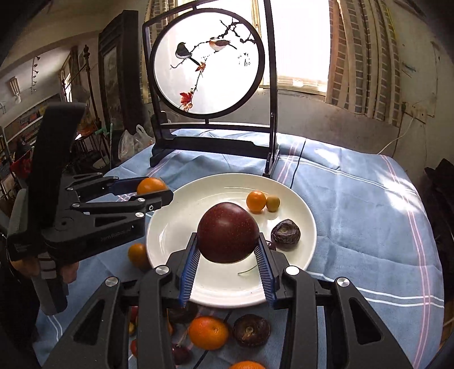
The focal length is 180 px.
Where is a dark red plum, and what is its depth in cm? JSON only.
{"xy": [227, 232], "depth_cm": 10.0}
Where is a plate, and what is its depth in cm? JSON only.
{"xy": [170, 227], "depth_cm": 27.9}
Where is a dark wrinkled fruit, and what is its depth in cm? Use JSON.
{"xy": [251, 329], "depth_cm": 14.2}
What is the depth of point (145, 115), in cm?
140.9
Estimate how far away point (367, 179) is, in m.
0.353
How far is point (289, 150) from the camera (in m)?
0.480
